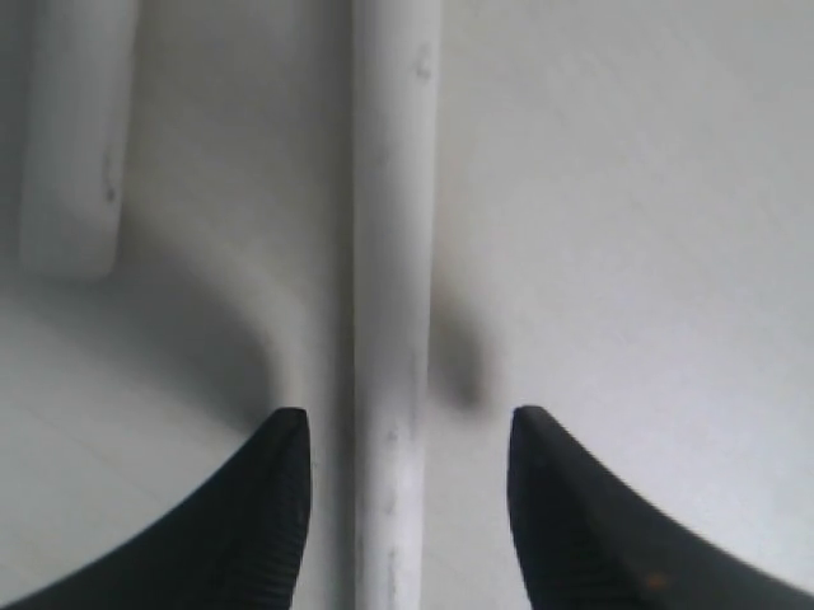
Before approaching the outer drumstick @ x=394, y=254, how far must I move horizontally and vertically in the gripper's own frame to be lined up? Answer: Left 0.1 in, up 1.5 in.
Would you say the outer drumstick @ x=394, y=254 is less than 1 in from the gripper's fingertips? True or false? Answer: False.
